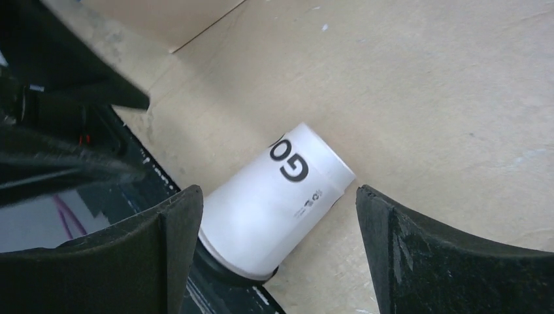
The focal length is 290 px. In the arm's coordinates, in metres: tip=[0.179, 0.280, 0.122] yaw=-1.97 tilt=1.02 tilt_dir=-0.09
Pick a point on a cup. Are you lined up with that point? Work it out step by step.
Cup: pixel (264, 209)
Going straight down, the gripper lands at: (314, 186)
Offset right in the picture ≈ -0.035 m
Offset up in the picture ≈ -0.016 m
Picture right, in the arm's axes = (cos(yaw), sin(yaw)) = (cos(-1.97), sin(-1.97)) = (-0.389, -0.921)
Picture up, in the arm's axes = (-sin(yaw), cos(yaw)) = (0.921, -0.389)
Move = offset right × picture right + offset up × picture up = -0.035 × (-0.389, -0.921) + (-0.016) × (0.921, -0.389) = (-0.001, 0.038) m
Goal = tip + move = (0.179, 0.280) + (-0.001, 0.038) = (0.178, 0.318) m
Distance to move = √((-0.001)² + 0.038²) = 0.038 m
Lined up (within 0.02 m)? 0.038 ≥ 0.02, so no
